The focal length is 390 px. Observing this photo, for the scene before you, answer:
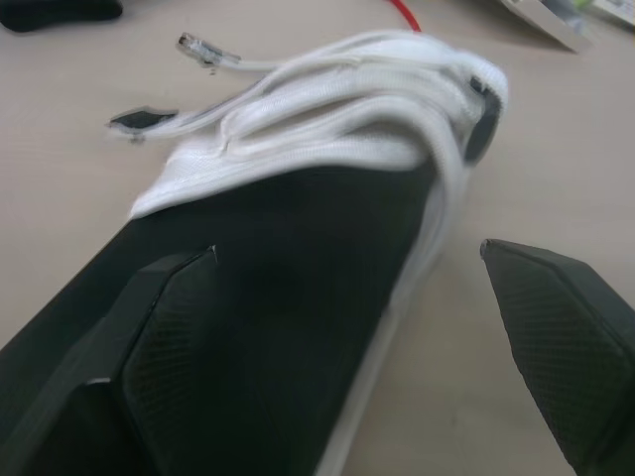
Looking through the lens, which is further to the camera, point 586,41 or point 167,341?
point 586,41

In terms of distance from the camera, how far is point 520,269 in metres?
0.083

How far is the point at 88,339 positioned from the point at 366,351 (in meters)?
0.067

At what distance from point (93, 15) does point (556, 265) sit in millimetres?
281

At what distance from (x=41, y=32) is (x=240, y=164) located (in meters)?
0.222

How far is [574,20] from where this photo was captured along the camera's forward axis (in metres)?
0.268

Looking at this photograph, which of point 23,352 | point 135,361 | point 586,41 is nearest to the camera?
point 135,361

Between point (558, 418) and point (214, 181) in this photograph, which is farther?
point (214, 181)

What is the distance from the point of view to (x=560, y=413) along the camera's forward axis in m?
0.069

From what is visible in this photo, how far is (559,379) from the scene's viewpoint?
0.228ft

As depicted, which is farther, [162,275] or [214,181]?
[214,181]

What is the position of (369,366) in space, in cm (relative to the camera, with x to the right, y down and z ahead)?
(1.3, 3.4, 10.3)

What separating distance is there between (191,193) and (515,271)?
8.9 centimetres

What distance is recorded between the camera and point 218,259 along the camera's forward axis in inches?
3.89

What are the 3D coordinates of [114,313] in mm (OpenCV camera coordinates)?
(-34, 13, 65)

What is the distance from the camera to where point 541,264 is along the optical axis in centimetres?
7.6

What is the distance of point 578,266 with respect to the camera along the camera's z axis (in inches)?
2.89

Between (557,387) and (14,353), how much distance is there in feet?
0.369

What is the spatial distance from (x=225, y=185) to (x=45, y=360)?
0.193 feet

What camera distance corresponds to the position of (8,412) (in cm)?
6.3

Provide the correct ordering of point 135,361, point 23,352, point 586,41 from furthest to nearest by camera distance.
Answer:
point 586,41, point 23,352, point 135,361

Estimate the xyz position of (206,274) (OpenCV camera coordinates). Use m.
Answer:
(-0.027, 0.009, 0.091)

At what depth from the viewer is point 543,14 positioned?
24.7 cm
